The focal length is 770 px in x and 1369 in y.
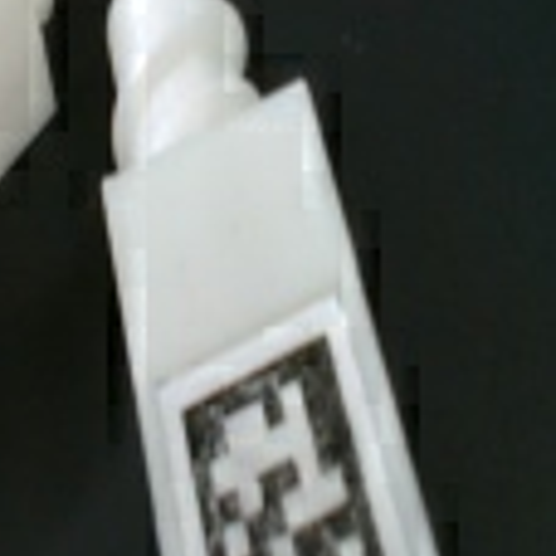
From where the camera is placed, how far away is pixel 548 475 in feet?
0.426

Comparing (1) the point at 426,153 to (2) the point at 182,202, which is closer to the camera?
(2) the point at 182,202

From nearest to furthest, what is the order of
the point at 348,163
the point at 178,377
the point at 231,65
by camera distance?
the point at 178,377
the point at 231,65
the point at 348,163

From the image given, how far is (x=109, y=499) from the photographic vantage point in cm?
12.4

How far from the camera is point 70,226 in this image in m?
0.138

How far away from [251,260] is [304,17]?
0.058 metres

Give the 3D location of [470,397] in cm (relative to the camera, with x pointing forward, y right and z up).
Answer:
(13.3, 3.2, -1.1)

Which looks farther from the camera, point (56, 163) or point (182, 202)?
point (56, 163)

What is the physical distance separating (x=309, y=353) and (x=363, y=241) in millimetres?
42

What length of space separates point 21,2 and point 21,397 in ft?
0.124

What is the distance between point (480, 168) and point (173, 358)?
71mm

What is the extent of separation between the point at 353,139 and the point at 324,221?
0.043 meters

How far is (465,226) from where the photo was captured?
142 mm

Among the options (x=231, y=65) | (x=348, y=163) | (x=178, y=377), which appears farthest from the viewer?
(x=348, y=163)

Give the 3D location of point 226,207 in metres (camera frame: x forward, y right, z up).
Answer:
(0.105, -0.007, 0.005)

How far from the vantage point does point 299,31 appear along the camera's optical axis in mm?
152

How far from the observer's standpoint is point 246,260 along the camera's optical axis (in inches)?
4.05

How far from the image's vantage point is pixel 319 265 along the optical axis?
103mm

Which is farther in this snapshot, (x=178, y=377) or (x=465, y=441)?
(x=465, y=441)

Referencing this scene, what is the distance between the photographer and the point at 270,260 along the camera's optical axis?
10.3 cm

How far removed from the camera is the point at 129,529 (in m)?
0.123

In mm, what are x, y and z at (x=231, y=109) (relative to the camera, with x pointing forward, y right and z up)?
(114, -7, 14)
